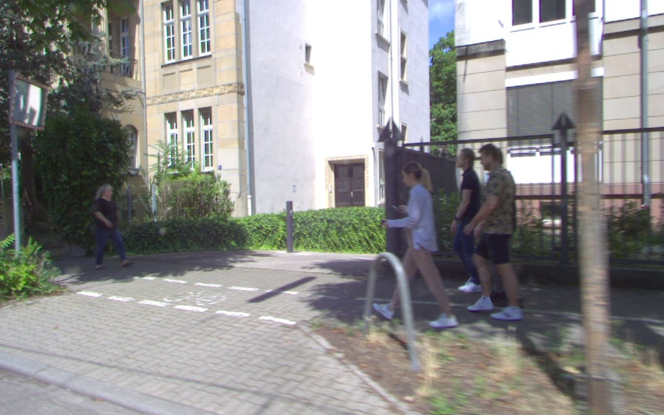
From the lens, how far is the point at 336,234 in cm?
1478

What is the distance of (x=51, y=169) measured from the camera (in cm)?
1034

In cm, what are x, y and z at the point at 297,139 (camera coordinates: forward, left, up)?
(1972, 149, 276)

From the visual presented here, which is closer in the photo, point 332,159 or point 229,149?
point 229,149

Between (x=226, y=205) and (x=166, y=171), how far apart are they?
7.80 ft

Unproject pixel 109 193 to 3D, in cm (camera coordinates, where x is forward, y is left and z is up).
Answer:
(913, 446, 28)

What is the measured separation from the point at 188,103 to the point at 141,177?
338 cm

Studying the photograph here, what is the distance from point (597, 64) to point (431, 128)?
1071 inches

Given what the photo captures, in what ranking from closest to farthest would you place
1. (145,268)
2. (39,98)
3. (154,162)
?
(39,98) < (145,268) < (154,162)

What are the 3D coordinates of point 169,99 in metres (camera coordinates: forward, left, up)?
(17.34, 6.14, 3.91)

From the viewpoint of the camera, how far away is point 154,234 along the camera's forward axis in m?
11.6

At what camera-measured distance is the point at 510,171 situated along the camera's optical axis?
5.32 metres

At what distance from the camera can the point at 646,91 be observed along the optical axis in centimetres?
1095

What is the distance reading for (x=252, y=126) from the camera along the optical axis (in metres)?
16.8

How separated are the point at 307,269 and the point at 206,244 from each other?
4692 mm

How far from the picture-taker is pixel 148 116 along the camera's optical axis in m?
17.9

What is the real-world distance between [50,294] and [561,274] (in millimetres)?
7451

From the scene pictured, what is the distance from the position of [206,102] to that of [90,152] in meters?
6.95

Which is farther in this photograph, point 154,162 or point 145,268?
point 154,162

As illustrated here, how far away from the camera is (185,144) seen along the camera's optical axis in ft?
56.6

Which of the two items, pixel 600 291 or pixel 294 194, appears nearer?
pixel 600 291

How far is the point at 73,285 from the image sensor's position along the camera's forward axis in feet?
25.0

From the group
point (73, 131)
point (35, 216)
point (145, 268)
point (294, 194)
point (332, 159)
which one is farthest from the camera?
point (332, 159)
